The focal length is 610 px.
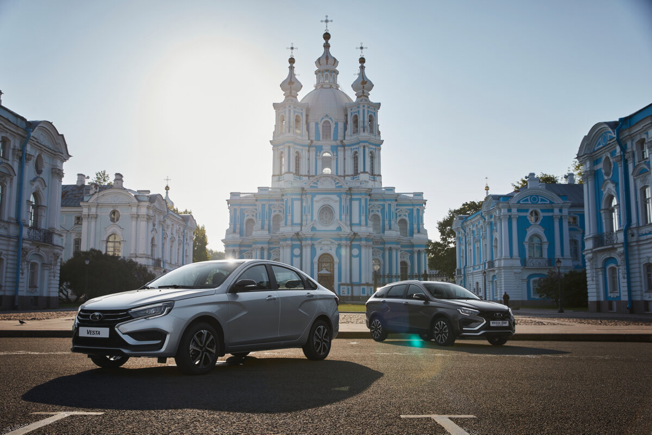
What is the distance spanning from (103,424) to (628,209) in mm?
33415

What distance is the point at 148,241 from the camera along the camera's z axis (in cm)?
5662

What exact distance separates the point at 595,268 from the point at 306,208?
33.4 meters

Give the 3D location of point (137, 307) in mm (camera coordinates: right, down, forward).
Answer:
(-2341, 1118, 7504)

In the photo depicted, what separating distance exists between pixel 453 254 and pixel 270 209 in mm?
23365

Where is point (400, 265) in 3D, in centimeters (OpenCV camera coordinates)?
(864, 557, 7050)

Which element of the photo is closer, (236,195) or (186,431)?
(186,431)

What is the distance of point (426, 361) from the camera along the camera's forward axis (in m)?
9.65

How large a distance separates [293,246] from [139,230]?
15730 millimetres

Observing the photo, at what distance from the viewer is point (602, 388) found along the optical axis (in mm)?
7098

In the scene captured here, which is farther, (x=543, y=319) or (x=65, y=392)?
(x=543, y=319)

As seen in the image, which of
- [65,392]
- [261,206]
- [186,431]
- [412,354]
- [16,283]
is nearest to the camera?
[186,431]

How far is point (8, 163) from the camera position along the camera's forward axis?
32.1 m

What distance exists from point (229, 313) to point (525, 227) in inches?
1781

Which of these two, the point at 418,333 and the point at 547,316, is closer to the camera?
the point at 418,333

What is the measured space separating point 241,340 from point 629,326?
16358mm

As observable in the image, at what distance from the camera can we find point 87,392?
6352mm

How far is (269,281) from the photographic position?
30.4 ft

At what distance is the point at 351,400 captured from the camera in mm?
6121

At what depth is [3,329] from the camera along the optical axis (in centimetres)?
1496

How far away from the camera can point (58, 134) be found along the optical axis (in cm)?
3666

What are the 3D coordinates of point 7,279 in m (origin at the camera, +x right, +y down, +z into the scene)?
(-16.80, 3.29, 31.91)

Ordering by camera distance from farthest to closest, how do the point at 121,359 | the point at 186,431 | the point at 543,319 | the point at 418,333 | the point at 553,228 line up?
the point at 553,228 → the point at 543,319 → the point at 418,333 → the point at 121,359 → the point at 186,431
